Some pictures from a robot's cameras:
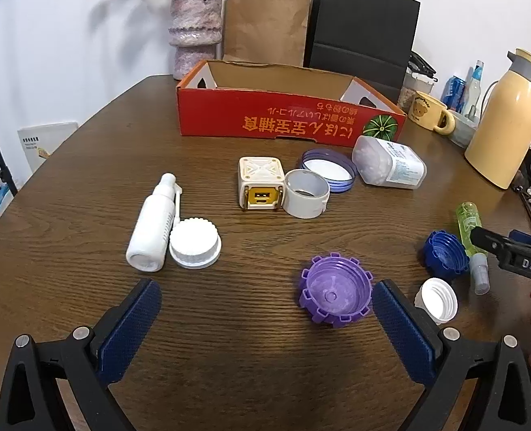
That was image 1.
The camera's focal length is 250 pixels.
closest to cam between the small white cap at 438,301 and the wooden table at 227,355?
the wooden table

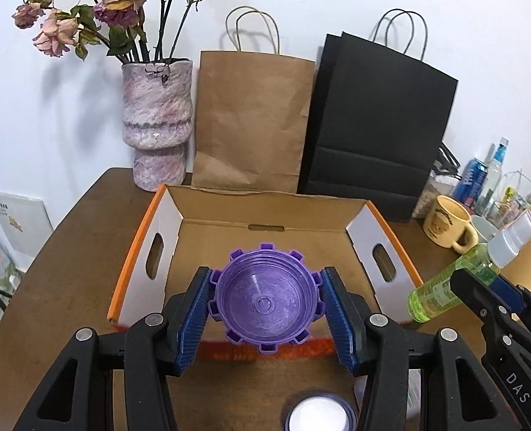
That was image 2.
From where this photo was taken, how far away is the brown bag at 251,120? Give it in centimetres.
41.1 centimetres

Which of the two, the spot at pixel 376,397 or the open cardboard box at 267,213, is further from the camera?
the open cardboard box at 267,213

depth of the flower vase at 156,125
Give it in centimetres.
35.1 centimetres

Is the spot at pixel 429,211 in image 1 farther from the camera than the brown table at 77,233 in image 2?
nope

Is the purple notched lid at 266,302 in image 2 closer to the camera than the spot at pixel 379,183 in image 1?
yep

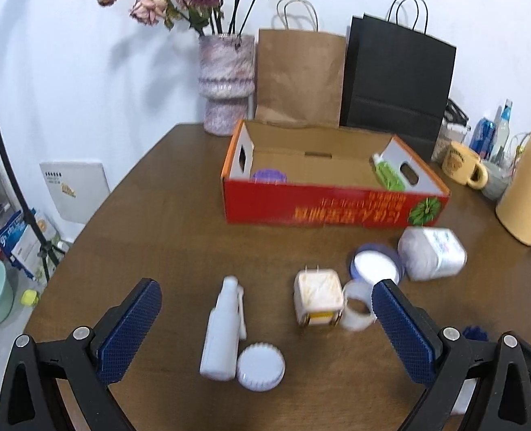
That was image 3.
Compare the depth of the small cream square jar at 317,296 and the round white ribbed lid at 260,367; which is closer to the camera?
the round white ribbed lid

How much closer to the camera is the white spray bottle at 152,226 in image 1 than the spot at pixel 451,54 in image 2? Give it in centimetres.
18.9 centimetres

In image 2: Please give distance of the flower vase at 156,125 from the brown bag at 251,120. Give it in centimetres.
16.2 centimetres

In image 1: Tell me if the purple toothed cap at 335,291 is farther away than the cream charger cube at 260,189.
nope

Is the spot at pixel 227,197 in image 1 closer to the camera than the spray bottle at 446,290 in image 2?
nope

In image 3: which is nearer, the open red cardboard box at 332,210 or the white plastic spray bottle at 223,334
the white plastic spray bottle

